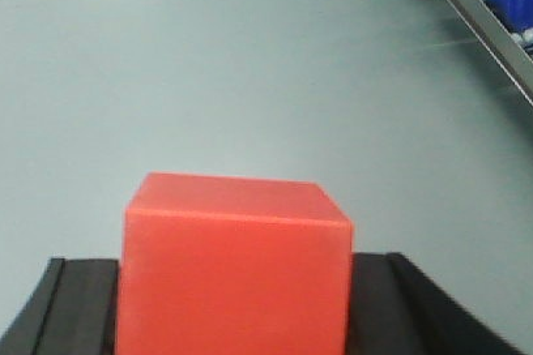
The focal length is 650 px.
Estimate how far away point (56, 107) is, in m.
1.460
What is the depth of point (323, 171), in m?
1.345
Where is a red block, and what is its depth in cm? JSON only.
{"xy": [238, 264], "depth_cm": 8.9}
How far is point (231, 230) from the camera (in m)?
0.089
